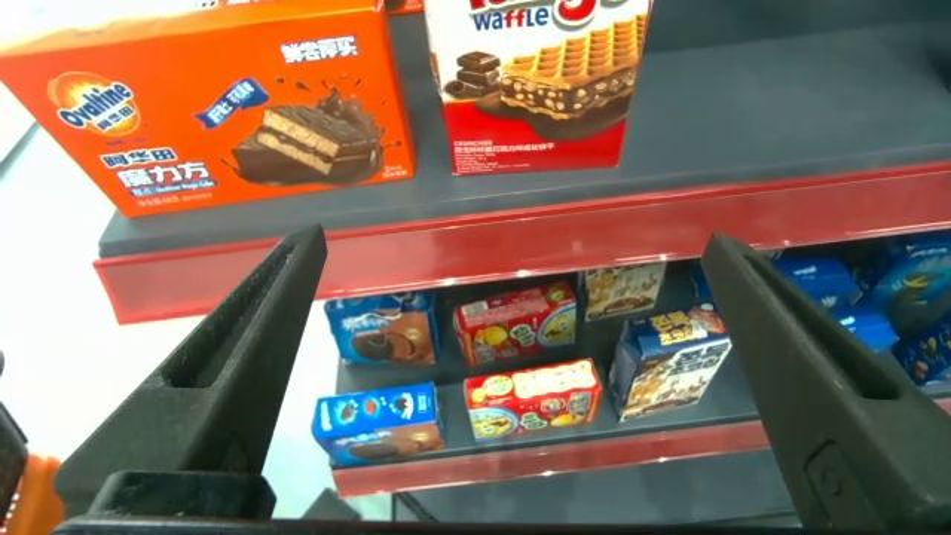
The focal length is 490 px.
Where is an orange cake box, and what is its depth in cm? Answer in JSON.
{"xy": [223, 103], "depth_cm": 23.1}
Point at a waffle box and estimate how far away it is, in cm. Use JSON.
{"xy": [537, 58], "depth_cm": 22.3}
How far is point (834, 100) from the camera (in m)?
0.31
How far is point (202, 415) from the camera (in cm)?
7.4
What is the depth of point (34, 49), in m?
0.21
